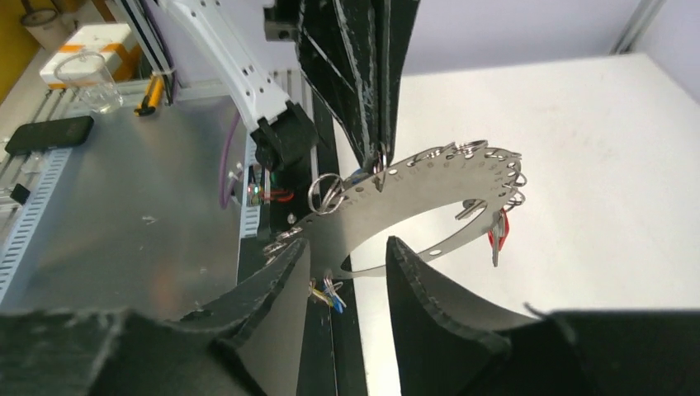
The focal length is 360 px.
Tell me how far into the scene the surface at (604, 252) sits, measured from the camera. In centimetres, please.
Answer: 50.8
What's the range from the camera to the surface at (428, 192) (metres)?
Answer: 0.177
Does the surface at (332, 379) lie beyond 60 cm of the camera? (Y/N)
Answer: N
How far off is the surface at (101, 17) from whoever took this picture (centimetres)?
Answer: 251.5
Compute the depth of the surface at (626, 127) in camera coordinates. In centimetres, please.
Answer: 64.8
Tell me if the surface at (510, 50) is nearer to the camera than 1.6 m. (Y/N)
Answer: Y
